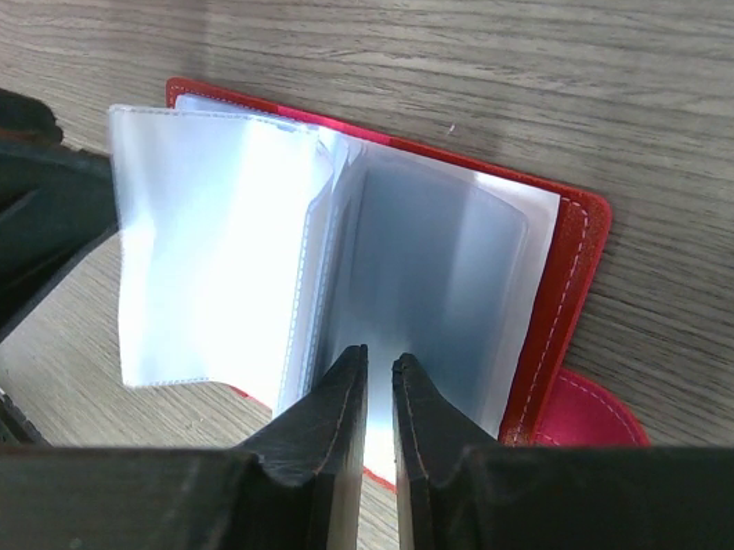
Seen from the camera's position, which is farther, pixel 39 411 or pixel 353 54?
pixel 39 411

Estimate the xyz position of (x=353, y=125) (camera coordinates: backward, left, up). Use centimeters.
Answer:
(-15.2, 0.4, 4.1)

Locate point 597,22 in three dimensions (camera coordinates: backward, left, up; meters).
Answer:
(-0.107, -0.046, 0.050)

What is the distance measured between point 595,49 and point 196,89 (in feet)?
0.443

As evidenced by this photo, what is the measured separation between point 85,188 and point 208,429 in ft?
0.414

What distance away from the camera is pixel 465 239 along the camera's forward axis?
0.131 meters

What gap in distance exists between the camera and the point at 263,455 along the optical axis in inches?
3.00

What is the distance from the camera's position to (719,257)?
0.329ft

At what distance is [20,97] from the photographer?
18.6 centimetres

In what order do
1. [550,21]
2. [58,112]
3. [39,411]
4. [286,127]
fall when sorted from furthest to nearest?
[39,411] → [58,112] → [286,127] → [550,21]

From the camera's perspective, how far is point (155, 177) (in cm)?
17.1

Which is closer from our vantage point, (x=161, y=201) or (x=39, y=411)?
(x=161, y=201)

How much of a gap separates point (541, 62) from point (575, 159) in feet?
0.072

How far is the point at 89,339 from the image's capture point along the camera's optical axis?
299mm

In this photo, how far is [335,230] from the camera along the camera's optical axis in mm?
148

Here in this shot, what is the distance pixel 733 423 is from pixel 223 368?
164mm

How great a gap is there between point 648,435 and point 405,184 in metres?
0.082

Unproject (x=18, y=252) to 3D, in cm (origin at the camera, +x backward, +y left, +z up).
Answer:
(-14.0, 8.8, 0.6)

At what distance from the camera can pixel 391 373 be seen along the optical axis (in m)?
0.154

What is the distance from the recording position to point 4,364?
16.11 inches

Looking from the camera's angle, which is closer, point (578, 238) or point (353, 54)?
point (578, 238)

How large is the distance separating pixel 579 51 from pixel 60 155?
0.125m

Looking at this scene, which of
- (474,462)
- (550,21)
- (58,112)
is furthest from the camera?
(58,112)
